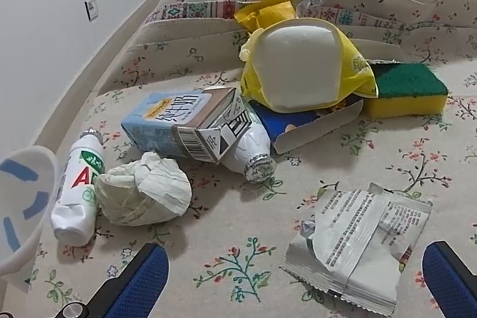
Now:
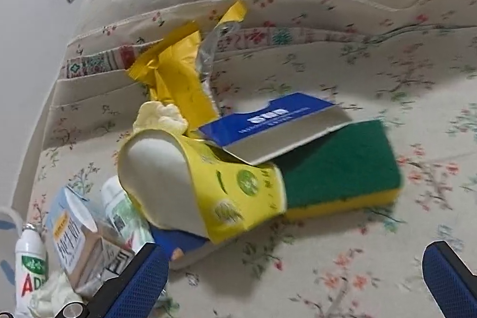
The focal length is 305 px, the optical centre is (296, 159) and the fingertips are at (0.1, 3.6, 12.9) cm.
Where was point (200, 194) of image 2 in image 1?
[345, 47]
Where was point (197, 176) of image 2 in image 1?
[339, 38]
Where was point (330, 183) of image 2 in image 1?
[403, 86]
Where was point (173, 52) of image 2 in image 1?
[273, 9]
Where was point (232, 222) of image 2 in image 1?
[363, 71]
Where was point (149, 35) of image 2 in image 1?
out of view
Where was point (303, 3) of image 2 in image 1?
out of view
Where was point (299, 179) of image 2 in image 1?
[382, 83]
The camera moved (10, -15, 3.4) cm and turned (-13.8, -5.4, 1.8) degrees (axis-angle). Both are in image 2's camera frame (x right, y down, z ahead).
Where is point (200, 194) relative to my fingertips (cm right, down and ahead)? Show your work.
Same point in image 1: (345, 47)
Lens distortion: small
With the camera's turn undone = (345, 47) rotated by (13.8, 5.4, -1.8) degrees = (378, -52)
Disparity in y = -52 - 194 = -246 px
Pixels from centre = -52 - 159 = -211 px
Depth = (focal length * move down - pixels from centre * move ahead) / disparity = (305 * (-15) - (-211) * 3.4) / (-246) = (-4575 - (-717.4)) / (-246) = -3857.6 / (-246) = 15.7 cm
Right of the camera ~ -5.2 cm
Down from the camera ~ 1.9 cm
From the fingertips = (right, down, depth) - fingertips = (-5.2, 1.9, 15.7) - (0.1, 3.6, 12.9) = (-5.3, -1.7, 2.8) cm
Would closing now pinch that exact spot? no
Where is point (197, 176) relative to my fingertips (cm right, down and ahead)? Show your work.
Same point in image 1: (339, 38)
Lens distortion: small
With the camera's turn undone = (339, 38) rotated by (13.8, 5.4, -1.8) degrees = (372, -64)
Disparity in y = -64 - 176 = -240 px
Pixels from centre = -64 - 159 = -223 px
Depth = (focal length * move down - pixels from centre * move ahead) / disparity = (305 * (-15) - (-223) * 3.4) / (-240) = (-4575 - (-758.2)) / (-240) = -3816.8 / (-240) = 15.9 cm
Right of the camera ~ -5.4 cm
Down from the camera ~ 0.9 cm
From the fingertips = (right, down, depth) - fingertips = (-5.4, 0.9, 15.9) - (0.1, 3.6, 12.9) = (-5.5, -2.7, 3.0) cm
Would closing now pinch that exact spot? no
